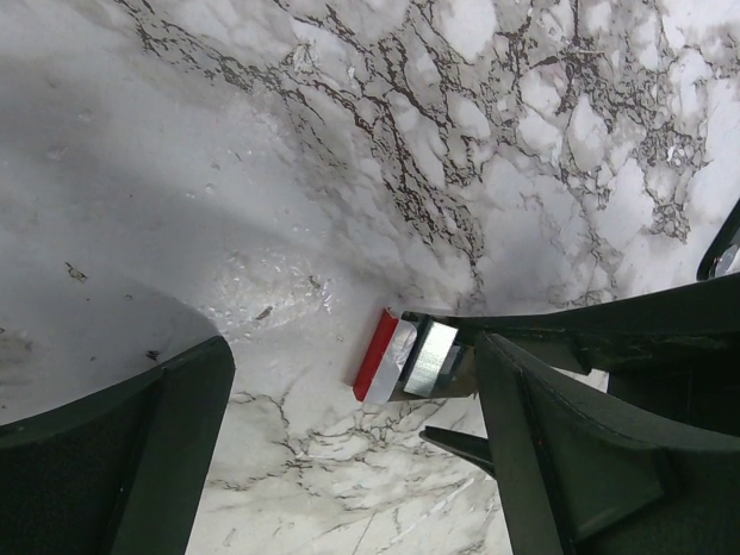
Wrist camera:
Point column 647, row 197 lies at roughly 0.264 m from the camera.
Point column 635, row 72 lies at roughly 0.212 m from the camera.
Point column 367, row 518 lies at roughly 0.241 m from the camera.
Point column 446, row 197 lies at roughly 0.179 m from the camera.
Point column 552, row 231 lies at roughly 0.226 m from the camera.
Point column 621, row 230 lies at roughly 0.263 m from the camera.
The camera sees point column 358, row 307 at a depth of 0.177 m.
